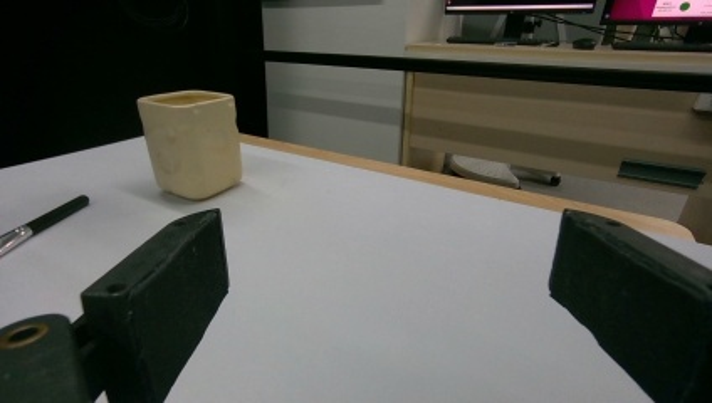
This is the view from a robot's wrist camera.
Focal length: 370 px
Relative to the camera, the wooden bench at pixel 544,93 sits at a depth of 50 inches.
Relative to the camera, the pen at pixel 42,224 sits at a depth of 14 inches.
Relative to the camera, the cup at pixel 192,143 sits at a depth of 15 inches.
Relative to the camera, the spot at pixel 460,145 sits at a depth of 60 inches.
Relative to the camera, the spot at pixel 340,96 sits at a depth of 65 inches.
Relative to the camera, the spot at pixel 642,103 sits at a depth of 45 inches.
